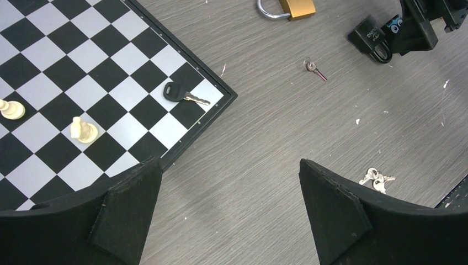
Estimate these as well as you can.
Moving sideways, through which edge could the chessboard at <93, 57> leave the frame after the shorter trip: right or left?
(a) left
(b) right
a
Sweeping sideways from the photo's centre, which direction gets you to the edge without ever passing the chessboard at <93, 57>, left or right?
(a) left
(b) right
b
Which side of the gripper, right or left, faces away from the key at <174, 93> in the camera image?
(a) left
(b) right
b
